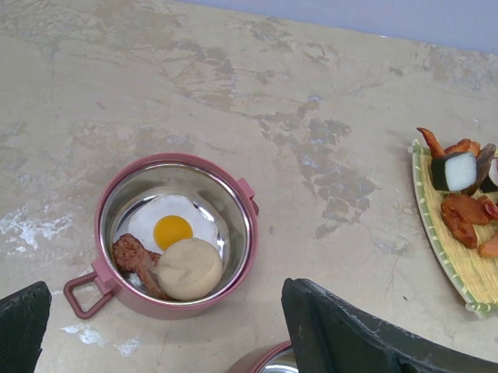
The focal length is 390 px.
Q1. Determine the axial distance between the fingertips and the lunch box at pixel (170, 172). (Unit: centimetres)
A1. 21cm.

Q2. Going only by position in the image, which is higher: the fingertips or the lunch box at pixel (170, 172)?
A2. The lunch box at pixel (170, 172).

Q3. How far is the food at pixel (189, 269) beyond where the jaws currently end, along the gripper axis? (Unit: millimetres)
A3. 111mm.

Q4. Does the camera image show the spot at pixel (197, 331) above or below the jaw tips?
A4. Below.

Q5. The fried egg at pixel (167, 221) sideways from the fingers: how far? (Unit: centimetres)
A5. 2cm left.

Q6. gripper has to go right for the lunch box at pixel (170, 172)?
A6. No.

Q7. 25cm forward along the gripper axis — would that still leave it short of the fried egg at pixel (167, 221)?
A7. No.

